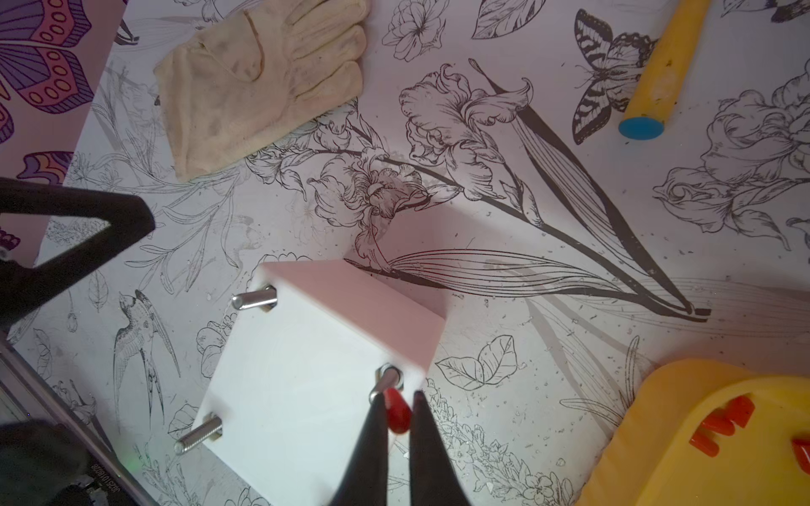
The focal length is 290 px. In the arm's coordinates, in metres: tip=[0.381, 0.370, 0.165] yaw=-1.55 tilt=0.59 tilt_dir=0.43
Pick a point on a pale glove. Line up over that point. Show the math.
Pale glove: at (263, 79)
Where the gripper would land: (422, 367)
Gap right in the picture ≈ -0.178 m
Gap up in the picture ≈ 0.220 m
Picture right, in the arm's axes = (cos(yaw), sin(yaw)) = (cos(-1.55), sin(-1.55)) = (0.021, -1.000)
Picture up, in the arm's axes = (-sin(yaw), cos(yaw)) = (1.000, 0.021)
Move = gap right × picture right + gap up × picture up = -0.178 × (0.021, -1.000) + 0.220 × (1.000, 0.021) = (0.216, 0.183) m
Target = tip + move = (0.381, 0.370) + (0.216, 0.183) = (0.597, 0.553) m
Distance to move = √(0.216² + 0.183²) = 0.283 m
Lined up already (within 0.02 m)? 0.283 ≥ 0.02, so no
